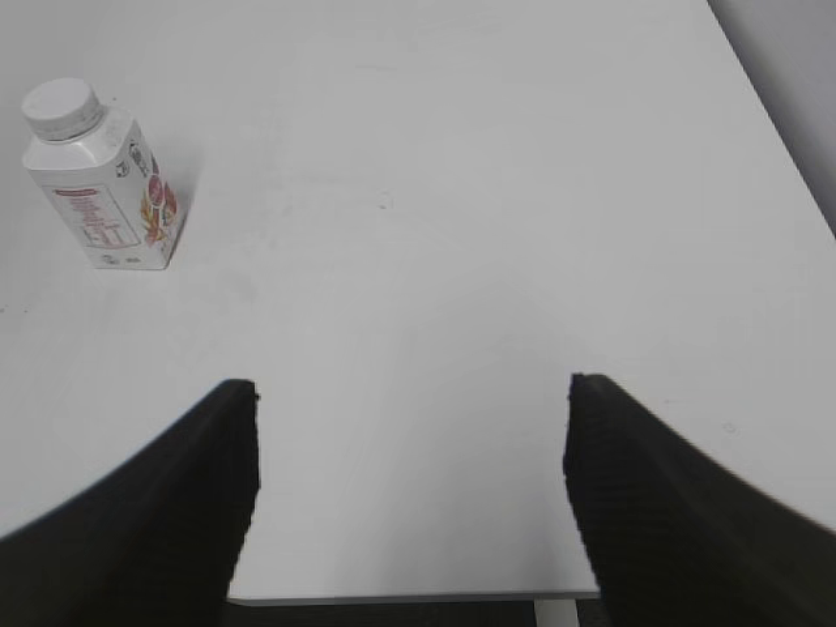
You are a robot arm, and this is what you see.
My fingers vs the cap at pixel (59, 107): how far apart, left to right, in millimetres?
Approximately 193 mm left.

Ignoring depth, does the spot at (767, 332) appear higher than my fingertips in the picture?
Yes.

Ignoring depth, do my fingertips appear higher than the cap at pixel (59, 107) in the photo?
No.

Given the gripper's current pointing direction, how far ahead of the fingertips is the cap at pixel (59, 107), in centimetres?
It's 27.6 cm.

